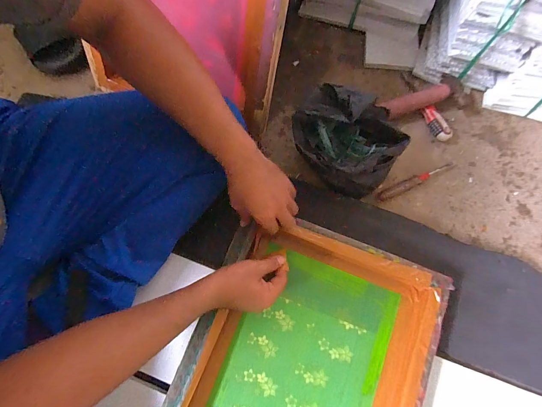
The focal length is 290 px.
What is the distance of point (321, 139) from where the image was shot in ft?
1.609

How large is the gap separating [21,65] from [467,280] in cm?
100.8

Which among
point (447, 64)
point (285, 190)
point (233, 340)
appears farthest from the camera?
point (447, 64)

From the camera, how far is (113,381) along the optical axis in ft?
1.011

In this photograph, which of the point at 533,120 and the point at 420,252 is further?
the point at 533,120

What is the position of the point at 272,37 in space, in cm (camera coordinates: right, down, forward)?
(0.2, -24.1, 41.5)

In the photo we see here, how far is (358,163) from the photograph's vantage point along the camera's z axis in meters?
0.476

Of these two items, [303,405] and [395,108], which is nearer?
[303,405]

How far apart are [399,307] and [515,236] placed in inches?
10.31

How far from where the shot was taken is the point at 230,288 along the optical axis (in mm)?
410

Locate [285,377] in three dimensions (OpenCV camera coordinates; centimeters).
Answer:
(2.4, 28.3, 46.5)

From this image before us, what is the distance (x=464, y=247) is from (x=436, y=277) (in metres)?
0.089

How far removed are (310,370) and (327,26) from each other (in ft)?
2.351

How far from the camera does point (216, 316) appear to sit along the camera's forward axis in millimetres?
472

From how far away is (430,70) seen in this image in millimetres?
588

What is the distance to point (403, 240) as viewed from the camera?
20.46 inches

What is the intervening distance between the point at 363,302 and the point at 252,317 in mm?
193

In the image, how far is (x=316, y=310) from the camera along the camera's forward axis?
1.616 ft

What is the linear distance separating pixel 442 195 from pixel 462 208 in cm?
4.2

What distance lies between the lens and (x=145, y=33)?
0.312 m

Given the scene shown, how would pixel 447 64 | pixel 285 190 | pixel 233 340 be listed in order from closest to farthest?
1. pixel 285 190
2. pixel 233 340
3. pixel 447 64

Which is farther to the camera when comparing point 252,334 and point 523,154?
point 523,154

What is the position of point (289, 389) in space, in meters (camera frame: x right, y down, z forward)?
(0.030, 0.300, 0.460)
